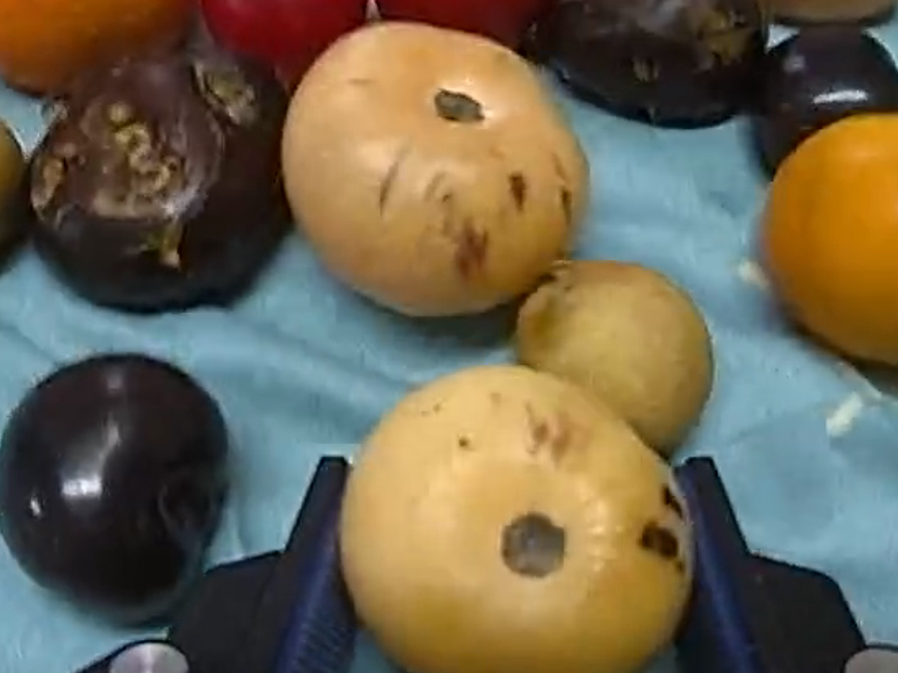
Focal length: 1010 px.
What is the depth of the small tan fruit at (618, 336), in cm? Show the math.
True size ≈ 2.6 cm
Endpoints: (538, 285), (710, 395)
Size in pixels = √((710 - 538)² + (395 - 285)²) = 204 px
Distance from the camera = focal length · true size / size in pixels = 1010 · 2.6 / 204 = 12.9 cm
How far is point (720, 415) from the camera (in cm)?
13.8
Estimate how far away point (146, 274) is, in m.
0.132
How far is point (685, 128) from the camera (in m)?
0.174
